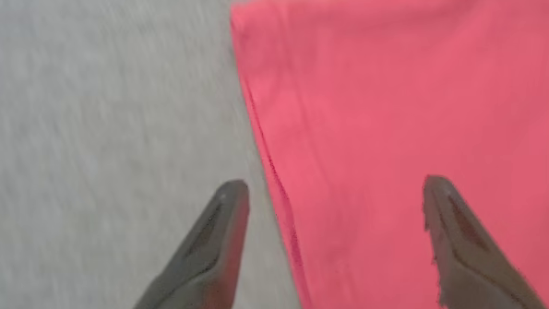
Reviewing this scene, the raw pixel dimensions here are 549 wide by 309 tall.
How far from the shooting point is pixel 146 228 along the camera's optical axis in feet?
0.51

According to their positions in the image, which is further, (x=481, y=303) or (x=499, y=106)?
(x=499, y=106)

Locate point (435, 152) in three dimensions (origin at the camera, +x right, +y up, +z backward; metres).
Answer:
(0.062, 0.001, -0.169)

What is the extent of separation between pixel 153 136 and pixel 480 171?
0.402 feet

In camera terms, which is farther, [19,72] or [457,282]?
[19,72]

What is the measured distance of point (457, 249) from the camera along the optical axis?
0.08m

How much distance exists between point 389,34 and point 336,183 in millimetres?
67

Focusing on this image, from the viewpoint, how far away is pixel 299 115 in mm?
168

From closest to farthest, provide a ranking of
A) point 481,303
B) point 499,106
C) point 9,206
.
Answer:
1. point 481,303
2. point 9,206
3. point 499,106

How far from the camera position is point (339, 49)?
17.6 centimetres

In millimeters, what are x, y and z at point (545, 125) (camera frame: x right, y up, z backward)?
(114, 12, -177)

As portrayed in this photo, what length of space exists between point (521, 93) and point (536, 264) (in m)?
0.07

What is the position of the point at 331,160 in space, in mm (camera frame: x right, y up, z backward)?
(21, -2, -164)

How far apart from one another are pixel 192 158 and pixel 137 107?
26mm

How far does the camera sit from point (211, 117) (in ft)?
0.55

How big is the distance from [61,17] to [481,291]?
0.17 m

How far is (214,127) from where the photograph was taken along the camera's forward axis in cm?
16.5

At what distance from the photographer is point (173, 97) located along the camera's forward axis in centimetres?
16.7

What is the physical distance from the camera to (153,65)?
0.17 m

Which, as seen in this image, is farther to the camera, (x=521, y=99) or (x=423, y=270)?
(x=521, y=99)

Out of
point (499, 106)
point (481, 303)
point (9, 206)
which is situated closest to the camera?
point (481, 303)

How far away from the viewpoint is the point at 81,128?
16.1 centimetres

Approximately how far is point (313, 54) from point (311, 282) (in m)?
0.09
